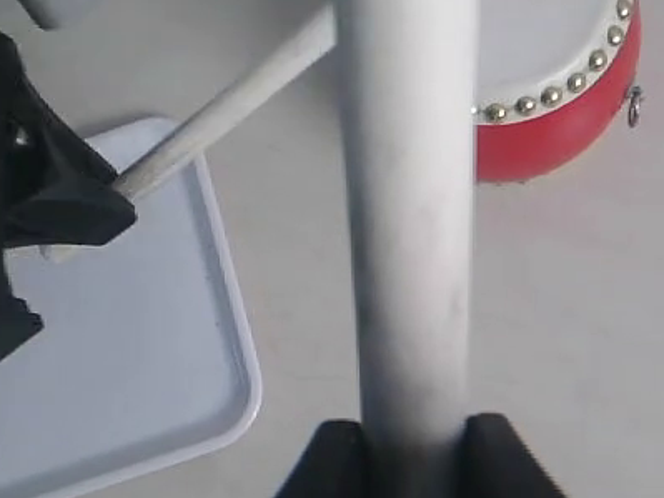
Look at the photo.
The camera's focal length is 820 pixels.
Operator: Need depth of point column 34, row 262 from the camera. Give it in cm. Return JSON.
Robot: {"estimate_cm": 49.3}
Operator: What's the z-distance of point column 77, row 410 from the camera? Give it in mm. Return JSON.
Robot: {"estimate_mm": 468}
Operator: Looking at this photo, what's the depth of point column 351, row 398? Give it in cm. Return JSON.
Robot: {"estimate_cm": 43.8}
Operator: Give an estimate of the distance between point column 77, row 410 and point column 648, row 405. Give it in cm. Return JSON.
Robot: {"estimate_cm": 30.6}
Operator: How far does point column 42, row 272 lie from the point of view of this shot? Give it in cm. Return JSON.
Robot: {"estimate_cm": 49.1}
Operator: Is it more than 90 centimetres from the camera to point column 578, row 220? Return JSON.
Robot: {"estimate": false}
